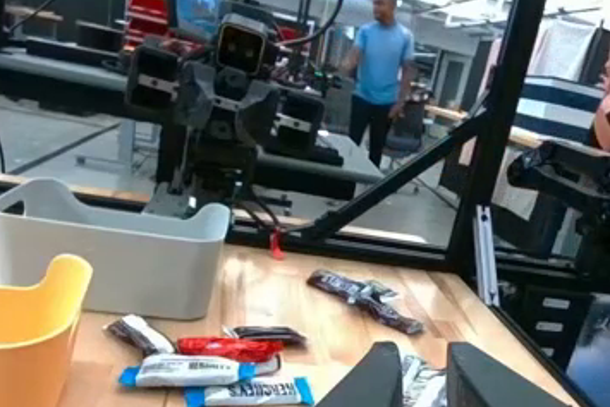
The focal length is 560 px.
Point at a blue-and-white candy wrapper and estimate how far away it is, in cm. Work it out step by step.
Pixel: (268, 390)
Endpoints: (186, 396), (309, 390)
Span in the image = sqrt((309 - 186)^2 + (396 - 390)^2) = 123 px
True span: about 8.7 cm
Distance from the camera = focal length * true span / span in the image = 560 * 8.7 / 123 = 39.6 cm
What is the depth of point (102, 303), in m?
0.483
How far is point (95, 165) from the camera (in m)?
3.226
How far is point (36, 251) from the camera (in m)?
0.460
